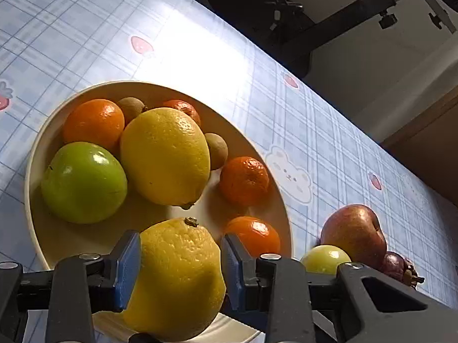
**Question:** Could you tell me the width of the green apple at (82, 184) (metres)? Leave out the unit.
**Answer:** 0.044

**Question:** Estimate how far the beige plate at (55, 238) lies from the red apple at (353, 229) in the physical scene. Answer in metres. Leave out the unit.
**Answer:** 0.234

